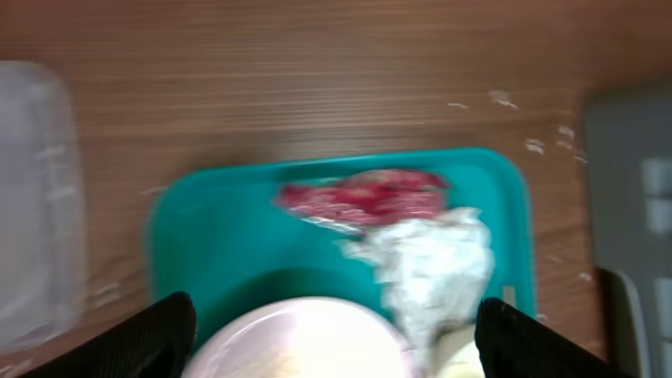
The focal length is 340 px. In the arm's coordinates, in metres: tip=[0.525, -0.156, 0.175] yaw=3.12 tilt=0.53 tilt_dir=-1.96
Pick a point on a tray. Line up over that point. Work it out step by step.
Tray: pixel (248, 257)
Where the gripper would land: (288, 240)
Error right in the image: about -0.031 m
Error up in the image: about -0.013 m
Image right, in the arm's axes = (cos(yaw), sin(yaw)) = (cos(3.12), sin(3.12)) = (-1.000, 0.022)
Image up, in the arm's axes = (-sin(yaw), cos(yaw)) = (-0.022, -1.000)
Move = error right * image right + error up * image up = -0.031 * (-1.000, 0.022) + (-0.013) * (-0.022, -1.000) = (0.031, 0.012) m
Goal = tip + move = (0.525, -0.156) + (0.031, 0.012) = (0.556, -0.144) m
Distance to move = sqrt(0.031^2 + 0.012^2) = 0.033 m
Already lined up (within 0.02 m)? 0.033 >= 0.02, so no
